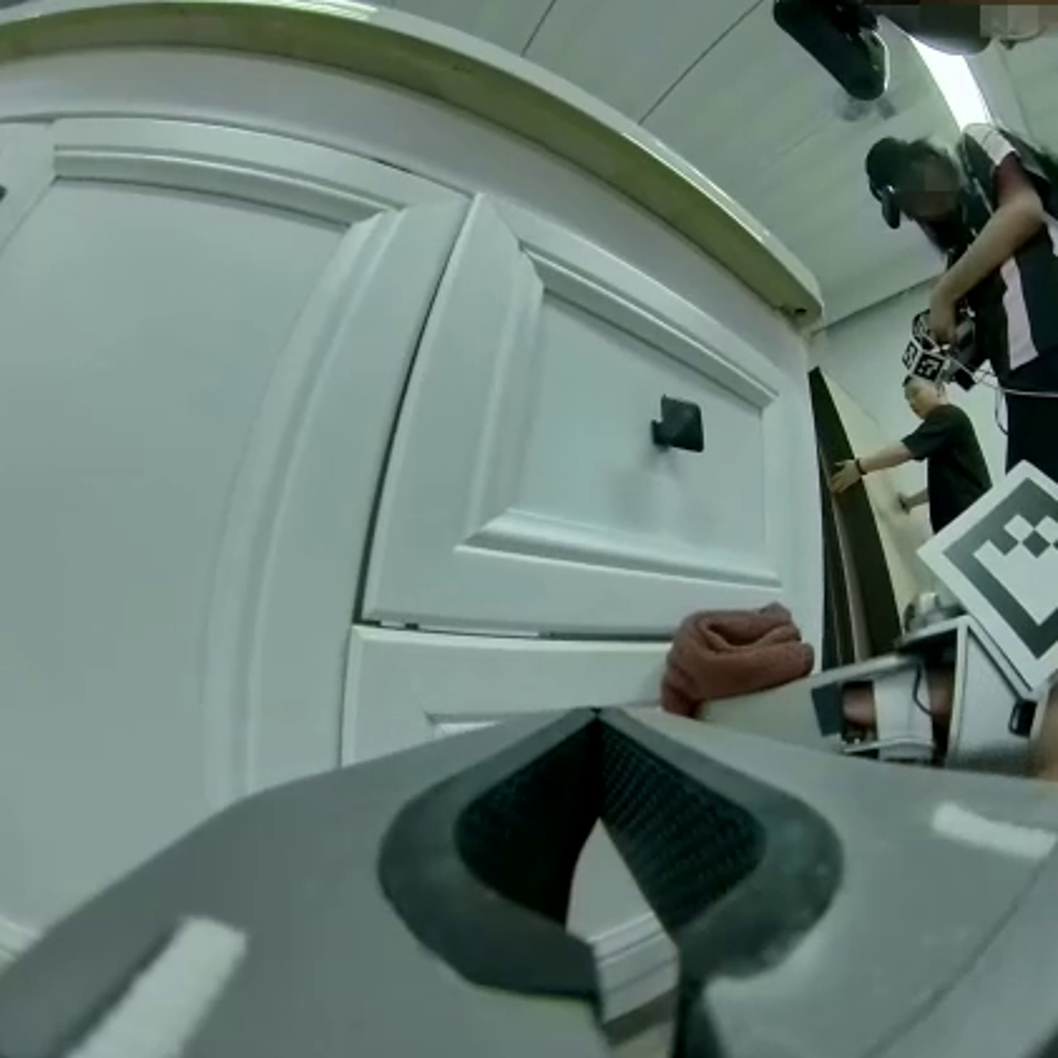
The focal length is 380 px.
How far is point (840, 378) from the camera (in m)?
2.460
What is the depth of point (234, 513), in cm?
10.5
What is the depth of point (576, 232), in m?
0.208
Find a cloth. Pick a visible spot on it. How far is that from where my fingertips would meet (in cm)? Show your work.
Where the fingertips would meet: pixel (612, 691), depth: about 11.0 cm
Cloth: pixel (737, 659), depth: about 15.9 cm
Ahead = object depth - fingertip depth = 15.9 - 11.0 = 4.9 cm
Right of the fingertips: about 6.0 cm
Down from the fingertips: about 1.1 cm
Straight-line distance = sqrt(ahead^2 + right^2 + down^2) = sqrt(4.9^2 + 6.0^2 + 1.1^2) = 7.8 cm
